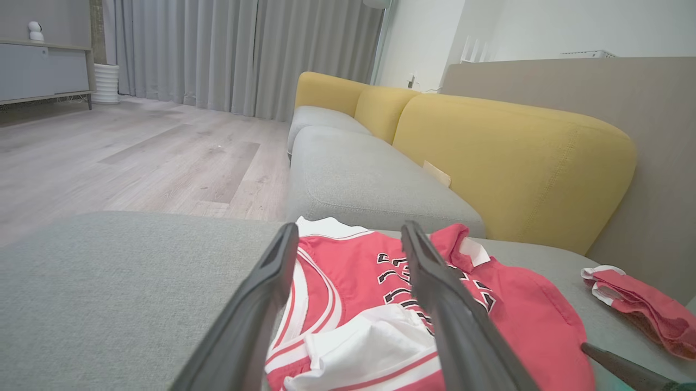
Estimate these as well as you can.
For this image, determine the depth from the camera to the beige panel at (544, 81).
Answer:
Approx. 1.033 meters
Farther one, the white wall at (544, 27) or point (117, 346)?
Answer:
The white wall at (544, 27)
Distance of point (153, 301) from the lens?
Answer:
Approx. 0.249 meters
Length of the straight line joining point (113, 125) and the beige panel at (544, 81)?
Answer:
Approx. 2.679 meters
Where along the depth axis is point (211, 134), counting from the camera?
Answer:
Approx. 2.229 meters
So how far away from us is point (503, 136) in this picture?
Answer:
Approx. 0.823 meters
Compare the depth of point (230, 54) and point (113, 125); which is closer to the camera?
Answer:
Point (113, 125)
